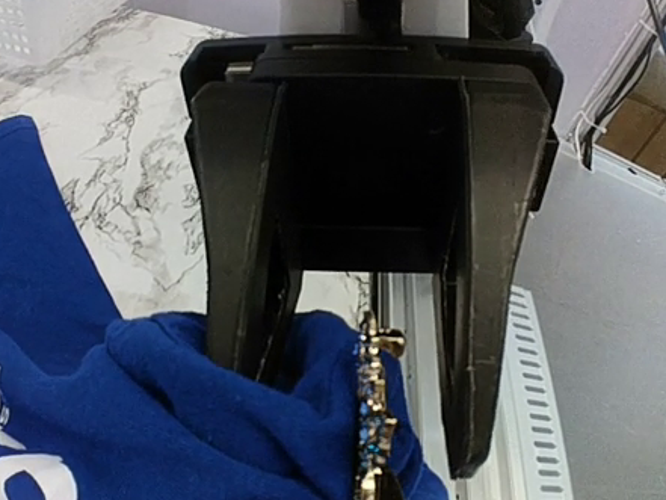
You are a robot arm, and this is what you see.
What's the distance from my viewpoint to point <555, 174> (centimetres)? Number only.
55.7
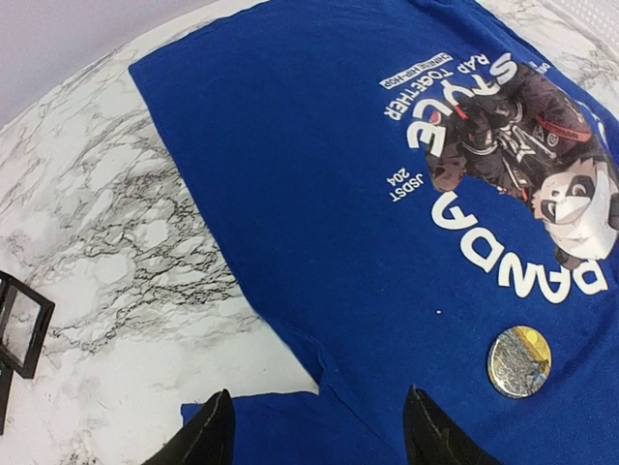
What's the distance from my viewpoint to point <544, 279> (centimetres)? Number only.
18.0
